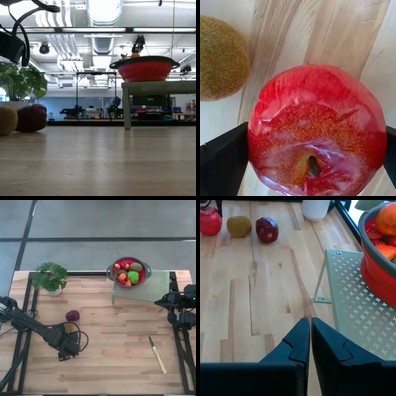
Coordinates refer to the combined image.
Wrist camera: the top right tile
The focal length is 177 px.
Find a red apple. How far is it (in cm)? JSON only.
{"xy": [315, 125], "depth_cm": 7.8}
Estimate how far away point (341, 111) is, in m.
0.08
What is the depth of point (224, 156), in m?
0.07
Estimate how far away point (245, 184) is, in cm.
18.5
